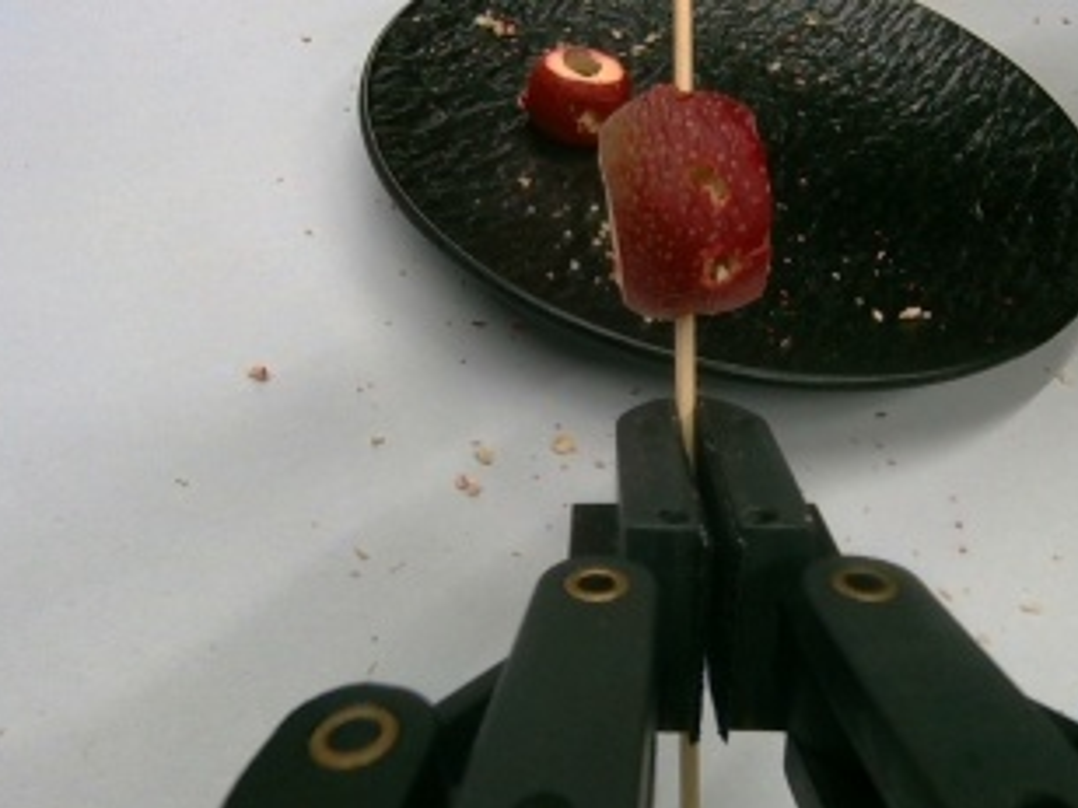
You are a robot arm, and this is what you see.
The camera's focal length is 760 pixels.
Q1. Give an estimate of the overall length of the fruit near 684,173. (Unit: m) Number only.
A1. 0.024

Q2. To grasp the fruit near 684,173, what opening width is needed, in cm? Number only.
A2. 1.7

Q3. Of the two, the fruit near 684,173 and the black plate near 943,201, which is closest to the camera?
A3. fruit

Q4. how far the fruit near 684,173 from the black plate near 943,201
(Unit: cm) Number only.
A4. 17.1

